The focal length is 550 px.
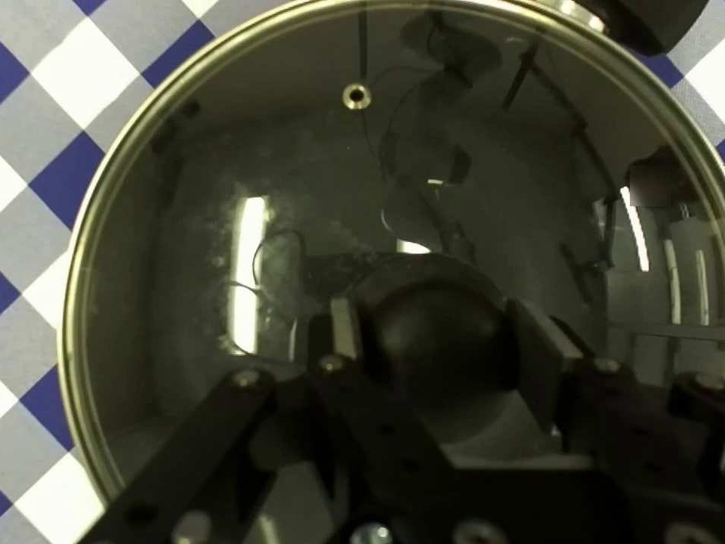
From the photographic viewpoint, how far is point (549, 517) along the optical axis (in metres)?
0.088

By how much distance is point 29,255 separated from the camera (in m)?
0.293

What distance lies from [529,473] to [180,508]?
58mm

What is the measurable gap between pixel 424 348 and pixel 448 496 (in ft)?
0.235

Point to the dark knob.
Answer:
(436, 355)

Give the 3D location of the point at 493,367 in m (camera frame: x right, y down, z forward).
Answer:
(0.036, 0.026, 0.155)

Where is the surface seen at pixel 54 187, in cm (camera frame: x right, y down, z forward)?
(-16.7, -4.6, 29.1)

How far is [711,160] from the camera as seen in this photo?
0.200 m

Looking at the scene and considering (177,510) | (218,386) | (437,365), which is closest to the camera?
(177,510)

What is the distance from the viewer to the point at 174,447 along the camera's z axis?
9.5 centimetres

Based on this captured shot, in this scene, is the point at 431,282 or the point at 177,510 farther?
the point at 431,282

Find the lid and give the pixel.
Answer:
[328,196]

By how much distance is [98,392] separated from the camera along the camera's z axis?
0.205 metres

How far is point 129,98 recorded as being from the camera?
0.951ft

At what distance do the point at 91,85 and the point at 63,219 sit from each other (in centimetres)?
7.4

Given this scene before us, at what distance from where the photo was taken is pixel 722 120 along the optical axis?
31.7cm

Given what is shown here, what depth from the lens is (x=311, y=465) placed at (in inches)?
4.77

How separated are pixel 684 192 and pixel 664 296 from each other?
3.9cm

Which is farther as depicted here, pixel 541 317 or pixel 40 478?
pixel 40 478
